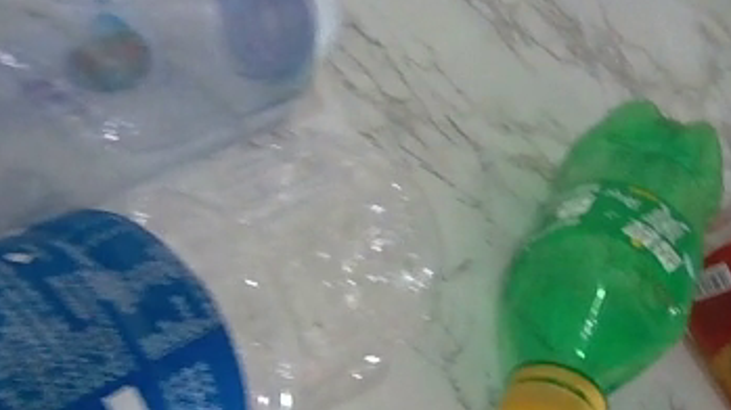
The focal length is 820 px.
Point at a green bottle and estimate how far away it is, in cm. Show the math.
Position in the image: (606, 260)
Edge pixels: (516, 252), (686, 323)
Span in pixels = sqrt((686 - 516)^2 + (323 - 252)^2) = 184 px
Actual span: about 6.0 cm
Distance = focal length * actual span / span in pixels = 820 * 6.0 / 184 = 26.7 cm
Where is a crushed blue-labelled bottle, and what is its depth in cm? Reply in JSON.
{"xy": [61, 388], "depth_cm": 12.7}
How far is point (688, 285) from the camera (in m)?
0.272
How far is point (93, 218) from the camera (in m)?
0.154
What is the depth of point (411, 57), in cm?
31.6
